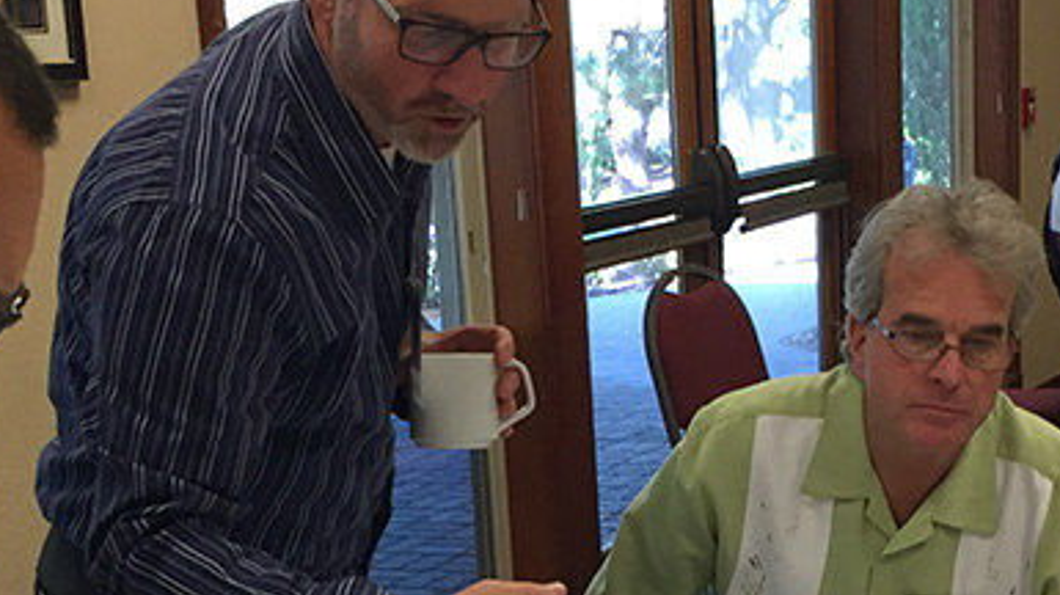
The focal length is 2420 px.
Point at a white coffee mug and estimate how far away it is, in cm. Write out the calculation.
Pixel: (463, 400)
Edges: (414, 414), (532, 384)
Span in pixels = √((532 − 414)² + (414 − 384)²) = 122 px
True span ≈ 10.0 cm
Distance = focal length × true span ÷ span in pixels = 2420 × 10.0 ÷ 122 = 198.4 cm
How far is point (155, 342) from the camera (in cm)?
171.3
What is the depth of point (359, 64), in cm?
181.8
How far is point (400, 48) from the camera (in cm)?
179.6
